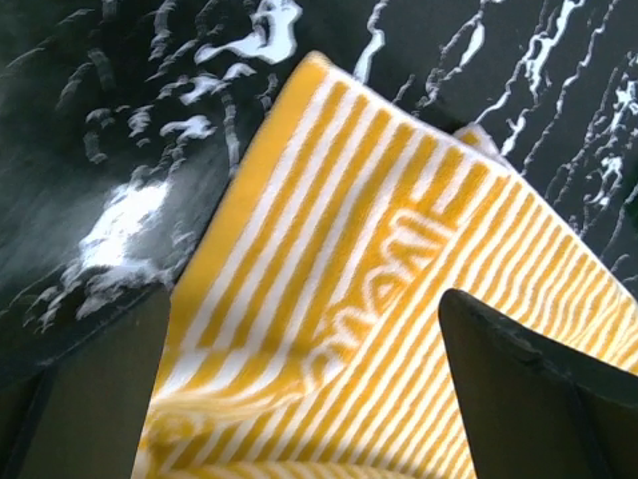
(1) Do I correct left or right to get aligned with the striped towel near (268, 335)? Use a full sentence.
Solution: In the photo, the striped towel near (268, 335) is found to the left of the gripper.
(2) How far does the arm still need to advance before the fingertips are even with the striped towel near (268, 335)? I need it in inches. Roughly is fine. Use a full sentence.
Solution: Projected onto the approach axis, the distance from the fingertips to the striped towel near (268, 335) comes to 2 inches.
